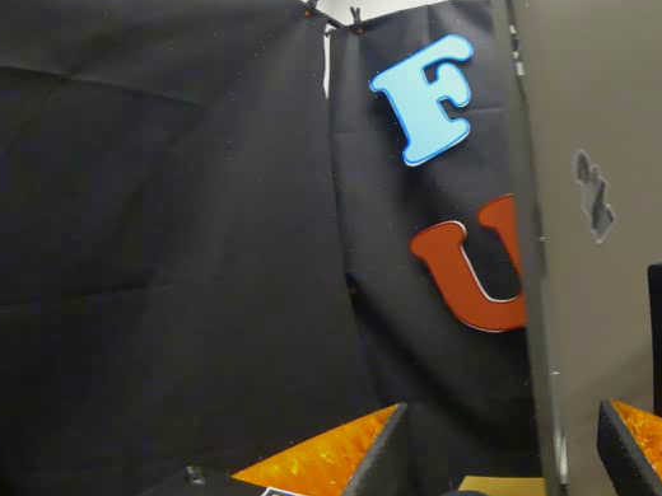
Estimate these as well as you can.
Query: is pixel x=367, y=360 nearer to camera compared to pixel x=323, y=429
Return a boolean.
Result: False
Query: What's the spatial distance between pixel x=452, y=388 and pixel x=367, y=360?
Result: 225 mm.
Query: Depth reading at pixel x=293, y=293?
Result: 868 mm.
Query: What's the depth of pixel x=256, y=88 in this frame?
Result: 816 mm.
